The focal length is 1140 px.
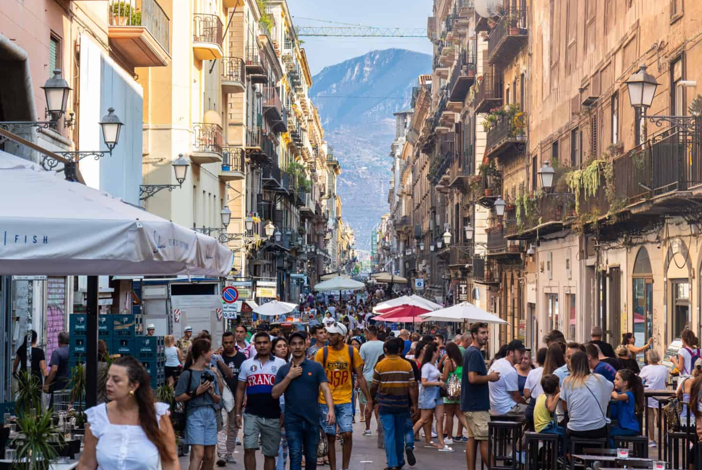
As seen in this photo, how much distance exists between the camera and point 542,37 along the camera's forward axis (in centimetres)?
3537

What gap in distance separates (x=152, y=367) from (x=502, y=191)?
1173 inches

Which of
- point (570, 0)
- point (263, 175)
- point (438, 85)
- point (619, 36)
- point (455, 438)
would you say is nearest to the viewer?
point (455, 438)

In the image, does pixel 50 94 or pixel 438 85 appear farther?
pixel 438 85

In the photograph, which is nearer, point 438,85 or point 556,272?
point 556,272

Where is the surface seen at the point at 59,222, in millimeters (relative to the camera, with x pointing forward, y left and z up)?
(8071, 2068, 87)

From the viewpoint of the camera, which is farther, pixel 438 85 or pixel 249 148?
pixel 438 85

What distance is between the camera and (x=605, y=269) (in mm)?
26912

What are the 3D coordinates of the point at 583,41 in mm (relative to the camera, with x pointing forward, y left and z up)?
(29662, -6008, 5010)

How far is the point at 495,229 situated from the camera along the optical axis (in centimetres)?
4087

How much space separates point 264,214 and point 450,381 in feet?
133

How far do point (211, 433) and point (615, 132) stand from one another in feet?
53.3

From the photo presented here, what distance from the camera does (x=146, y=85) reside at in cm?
3429

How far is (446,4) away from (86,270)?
58728 millimetres

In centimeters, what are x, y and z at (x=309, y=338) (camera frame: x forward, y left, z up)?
(2472, 89, -225)

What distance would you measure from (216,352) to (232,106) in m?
32.0

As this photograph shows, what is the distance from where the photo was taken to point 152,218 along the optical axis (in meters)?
8.86

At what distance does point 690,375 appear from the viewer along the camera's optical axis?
17382 mm

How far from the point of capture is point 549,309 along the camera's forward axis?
34753 millimetres

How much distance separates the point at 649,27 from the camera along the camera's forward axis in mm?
22940

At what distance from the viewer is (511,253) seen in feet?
125

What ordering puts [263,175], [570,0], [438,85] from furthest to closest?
[438,85], [263,175], [570,0]

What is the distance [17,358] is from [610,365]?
1018 cm
